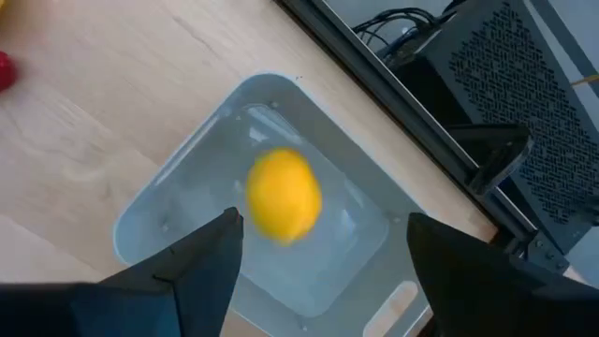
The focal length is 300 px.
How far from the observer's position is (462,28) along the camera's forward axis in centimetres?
55.8

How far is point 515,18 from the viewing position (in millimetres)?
577

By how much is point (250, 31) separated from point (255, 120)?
68 millimetres

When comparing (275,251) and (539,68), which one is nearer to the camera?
(275,251)

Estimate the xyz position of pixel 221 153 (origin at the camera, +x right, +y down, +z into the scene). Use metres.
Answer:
(-0.063, -0.013, 0.238)

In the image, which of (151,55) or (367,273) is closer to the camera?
(151,55)

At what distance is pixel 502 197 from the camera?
0.943 feet

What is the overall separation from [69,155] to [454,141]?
1.014 ft

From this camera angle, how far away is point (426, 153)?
10.96 inches

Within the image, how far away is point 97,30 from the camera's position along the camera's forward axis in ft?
0.693

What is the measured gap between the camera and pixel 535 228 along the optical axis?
0.308 metres

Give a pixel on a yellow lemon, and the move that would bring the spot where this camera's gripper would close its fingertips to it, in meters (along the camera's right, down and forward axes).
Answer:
(284, 196), offset (-0.022, -0.001, 0.098)

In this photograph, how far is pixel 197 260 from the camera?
68 mm

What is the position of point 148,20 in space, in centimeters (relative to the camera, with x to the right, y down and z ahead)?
(-11.0, -10.8, 21.7)

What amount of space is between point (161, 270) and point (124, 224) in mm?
116

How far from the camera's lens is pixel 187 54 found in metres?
0.226

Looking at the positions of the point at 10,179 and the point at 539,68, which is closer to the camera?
the point at 10,179

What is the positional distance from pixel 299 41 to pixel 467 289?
0.712 feet
